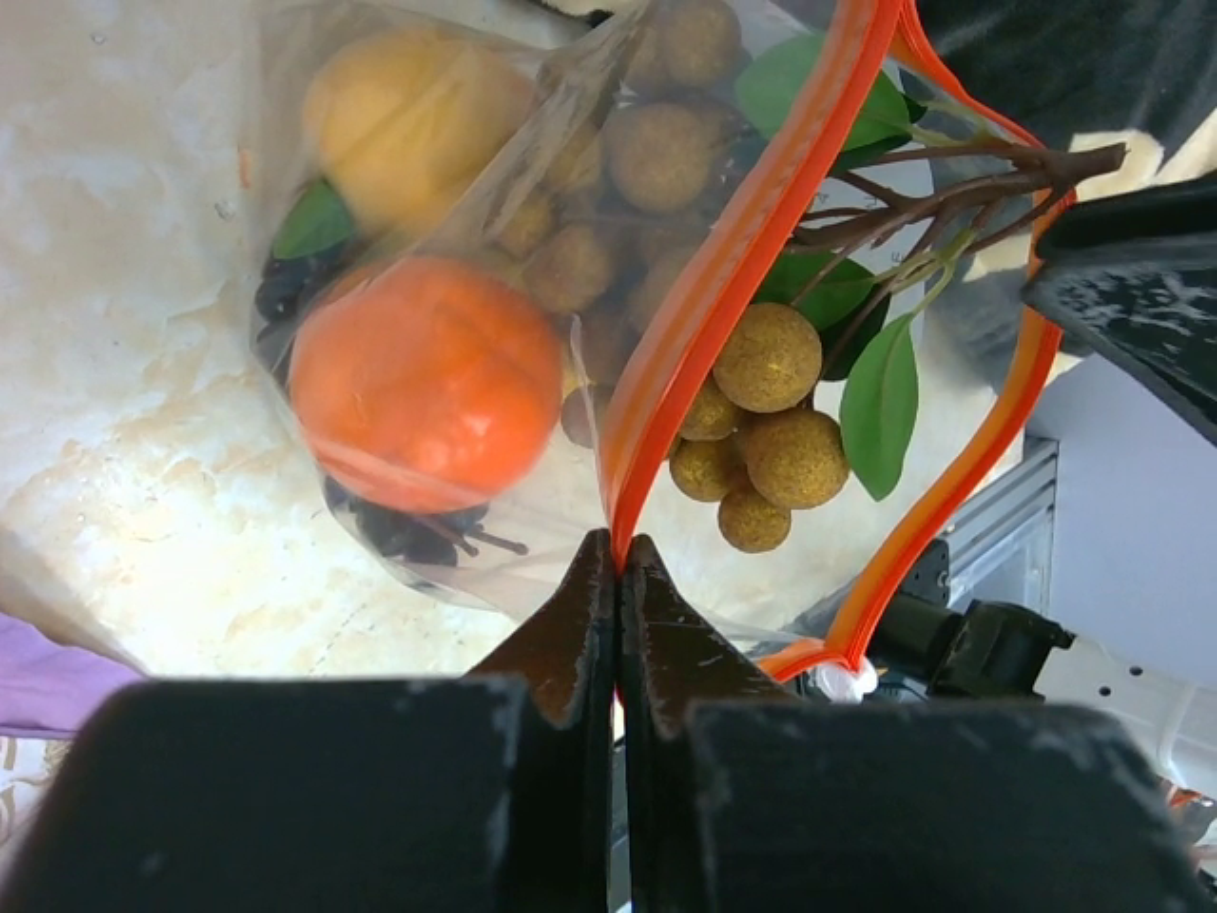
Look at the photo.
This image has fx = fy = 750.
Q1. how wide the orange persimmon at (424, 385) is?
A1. 79 mm

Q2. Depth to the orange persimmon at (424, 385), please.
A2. 210 mm

